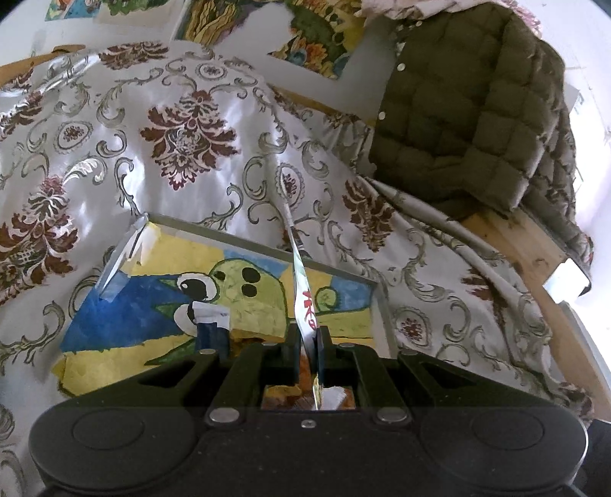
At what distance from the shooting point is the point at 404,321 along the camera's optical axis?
424mm

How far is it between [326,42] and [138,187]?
0.744 meters

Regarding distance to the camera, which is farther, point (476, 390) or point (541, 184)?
point (541, 184)

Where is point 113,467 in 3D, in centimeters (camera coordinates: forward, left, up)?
(3.5, 3.9, -4.0)

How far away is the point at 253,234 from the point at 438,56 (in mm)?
576

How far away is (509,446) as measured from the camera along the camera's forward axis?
41mm

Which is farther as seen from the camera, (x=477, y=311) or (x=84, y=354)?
(x=477, y=311)

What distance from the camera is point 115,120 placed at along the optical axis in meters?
0.337

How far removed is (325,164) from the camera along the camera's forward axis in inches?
20.00

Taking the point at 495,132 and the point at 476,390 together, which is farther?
the point at 495,132

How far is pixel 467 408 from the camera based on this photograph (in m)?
0.057

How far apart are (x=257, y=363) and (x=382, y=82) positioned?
1.014 m

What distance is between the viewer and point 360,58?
0.746 metres

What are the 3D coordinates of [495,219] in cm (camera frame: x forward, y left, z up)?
(49.7, -38.6, 9.2)

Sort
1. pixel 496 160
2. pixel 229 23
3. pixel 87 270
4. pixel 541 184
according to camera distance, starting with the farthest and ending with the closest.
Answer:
1. pixel 229 23
2. pixel 541 184
3. pixel 496 160
4. pixel 87 270

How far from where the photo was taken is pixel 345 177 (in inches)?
21.48

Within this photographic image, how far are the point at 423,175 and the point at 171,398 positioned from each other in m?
0.636

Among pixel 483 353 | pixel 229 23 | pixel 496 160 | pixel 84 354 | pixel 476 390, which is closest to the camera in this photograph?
pixel 476 390

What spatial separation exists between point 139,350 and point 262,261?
0.204m

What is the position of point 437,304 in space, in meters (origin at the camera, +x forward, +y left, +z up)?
(0.404, -0.196, -0.062)

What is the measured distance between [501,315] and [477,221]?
217 millimetres

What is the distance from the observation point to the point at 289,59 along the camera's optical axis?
718 mm

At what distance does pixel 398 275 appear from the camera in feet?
1.472
